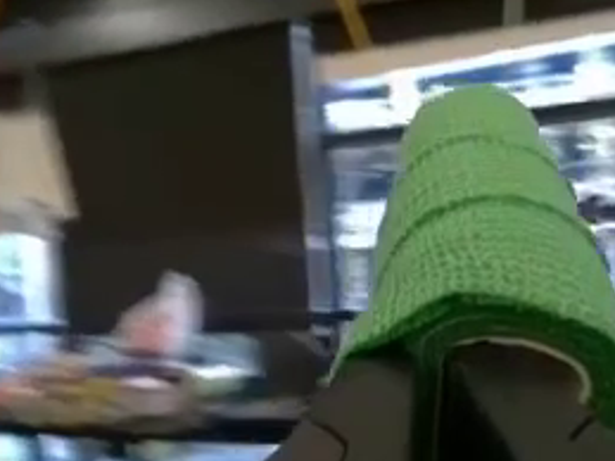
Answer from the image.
viewer distance to the surface at (176, 431) = 2.35 m
the surface at (255, 307) depth value = 3.81 m
deeper object, the surface at (252, 267) vs the surface at (580, 412) = the surface at (252, 267)
